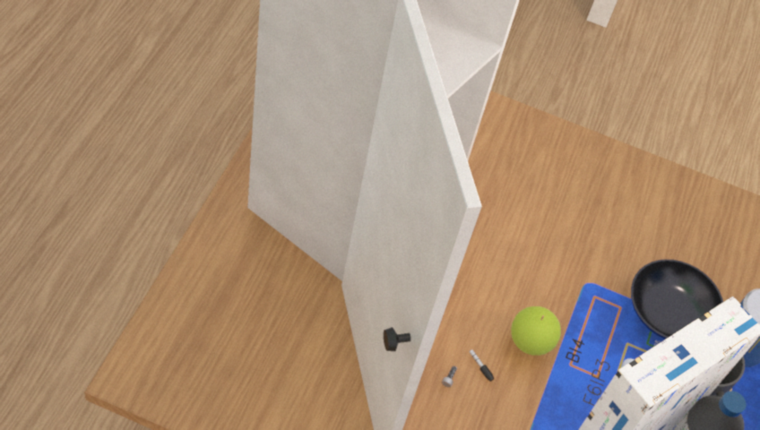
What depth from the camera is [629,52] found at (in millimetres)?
3078

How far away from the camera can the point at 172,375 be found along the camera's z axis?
1524 mm

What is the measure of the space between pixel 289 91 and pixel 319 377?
15.84 inches

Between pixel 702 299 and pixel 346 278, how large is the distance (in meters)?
0.542

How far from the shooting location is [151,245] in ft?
8.292

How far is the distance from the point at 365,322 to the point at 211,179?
1.235 meters

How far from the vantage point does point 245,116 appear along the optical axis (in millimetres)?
2775

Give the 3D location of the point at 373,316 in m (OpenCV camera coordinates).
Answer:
(-0.009, 0.131, 1.445)

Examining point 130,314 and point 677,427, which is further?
point 130,314

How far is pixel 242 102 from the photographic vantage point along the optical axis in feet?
9.182

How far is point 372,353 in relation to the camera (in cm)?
147.3

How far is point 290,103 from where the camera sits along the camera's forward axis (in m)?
1.440

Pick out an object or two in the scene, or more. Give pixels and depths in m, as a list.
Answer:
- plug (482, 366): 1.582 m

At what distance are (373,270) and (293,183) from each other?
0.704 ft

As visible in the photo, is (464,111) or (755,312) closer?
(755,312)

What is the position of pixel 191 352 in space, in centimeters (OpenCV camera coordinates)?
(-26.0, 18.9, 154.7)

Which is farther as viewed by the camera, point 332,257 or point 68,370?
point 68,370

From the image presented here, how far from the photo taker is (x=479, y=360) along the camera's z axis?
1.589 m
